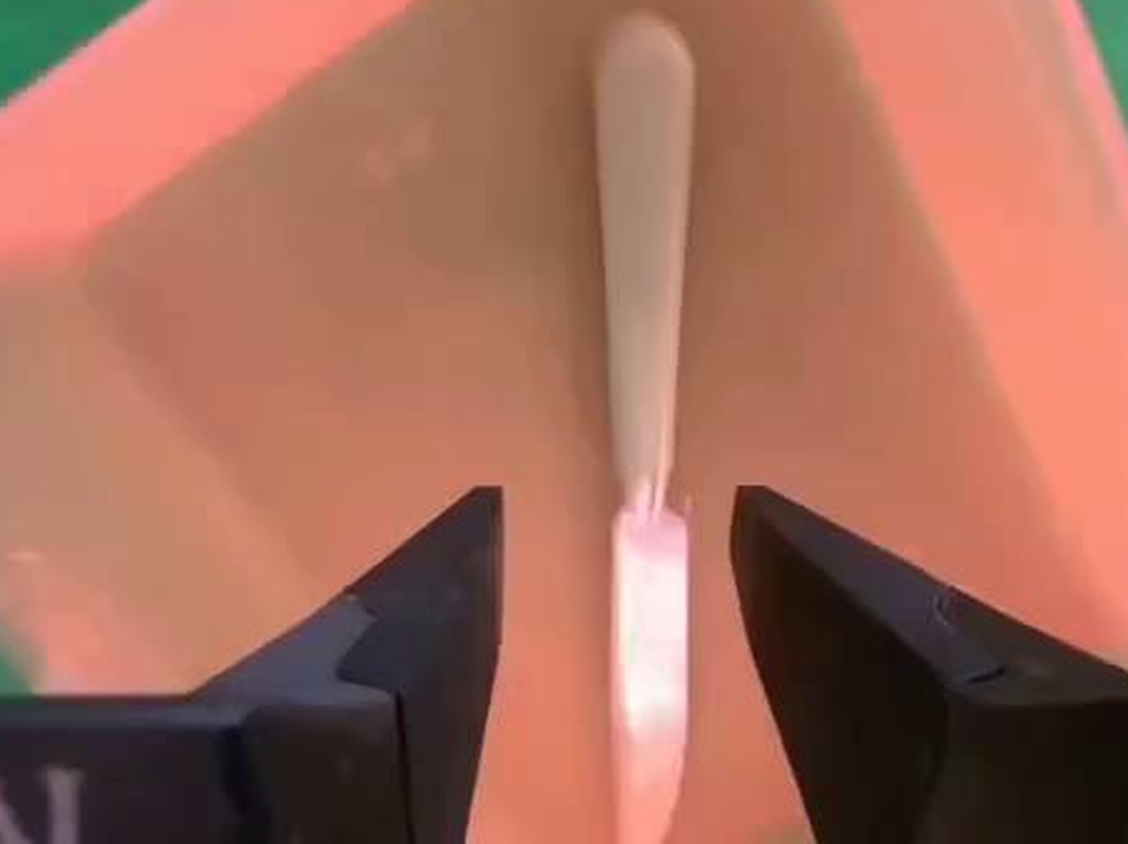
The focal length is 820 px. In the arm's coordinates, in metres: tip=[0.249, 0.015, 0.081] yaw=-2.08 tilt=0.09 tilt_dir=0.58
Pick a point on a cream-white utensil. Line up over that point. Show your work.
Cream-white utensil: at (638, 245)
Going straight down, the gripper lands at: (637, 367)
Offset right in the image ≈ -0.001 m
Offset up in the image ≈ 0.028 m
Image right, in the arm's axes = (cos(yaw), sin(yaw)) = (cos(-2.08), sin(-2.08)) = (-0.487, -0.873)
Image up, in the arm's axes = (-sin(yaw), cos(yaw)) = (0.873, -0.487)
Move = offset right × image right + offset up × image up = -0.001 × (-0.487, -0.873) + 0.028 × (0.873, -0.487) = (0.025, -0.013) m
New position = tip + move = (0.249, 0.015) + (0.025, -0.013) = (0.274, 0.002) m
Distance to move = √(0.025² + (-0.013)²) = 0.028 m
Lined up before moving (within 0.02 m)? 0.028 ≥ 0.02, so no
